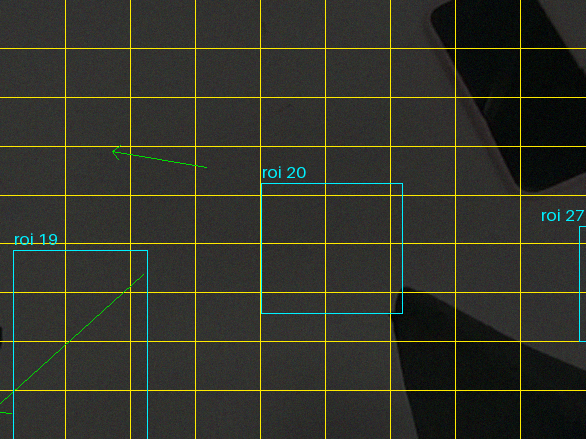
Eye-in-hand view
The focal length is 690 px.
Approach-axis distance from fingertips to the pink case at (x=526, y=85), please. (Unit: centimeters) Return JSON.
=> {"value_cm": 26.6}
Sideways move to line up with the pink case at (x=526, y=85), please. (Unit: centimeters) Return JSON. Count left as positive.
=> {"left_cm": -20.9}
